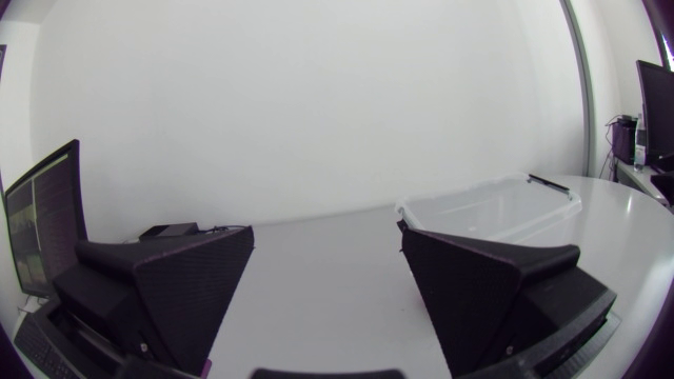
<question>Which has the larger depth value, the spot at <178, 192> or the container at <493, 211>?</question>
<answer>spot at <178, 192></answer>
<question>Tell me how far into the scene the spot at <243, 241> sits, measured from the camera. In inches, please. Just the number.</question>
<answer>3.6</answer>
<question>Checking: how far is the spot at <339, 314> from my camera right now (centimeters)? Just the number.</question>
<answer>36.4</answer>
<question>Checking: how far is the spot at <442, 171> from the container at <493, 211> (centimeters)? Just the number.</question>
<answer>42.1</answer>
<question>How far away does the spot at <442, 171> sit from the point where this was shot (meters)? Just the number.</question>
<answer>0.781</answer>
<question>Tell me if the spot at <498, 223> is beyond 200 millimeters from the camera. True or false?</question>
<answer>true</answer>
